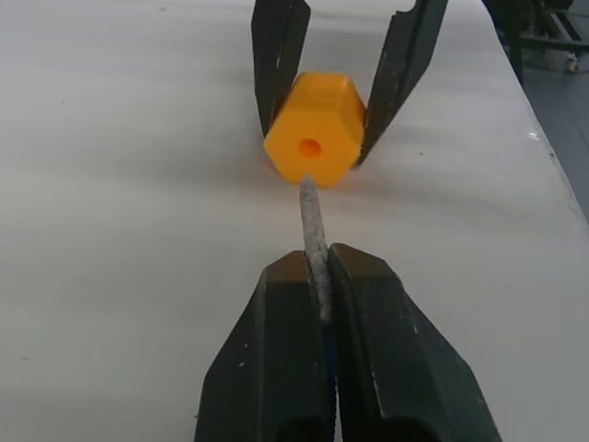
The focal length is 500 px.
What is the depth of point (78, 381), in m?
0.115
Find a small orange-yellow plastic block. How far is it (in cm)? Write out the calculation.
Location: (315, 136)
Edge pixels: (291, 182), (348, 79)
Apparent size = √((348 − 291)² + (182 − 79)²) = 118 px
Real size ≈ 3.9 cm
Distance from the camera = focal length × real size / apparent size = 500 × 3.9 / 118 = 16.5 cm
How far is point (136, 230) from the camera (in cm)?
15.4
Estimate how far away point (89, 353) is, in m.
0.121
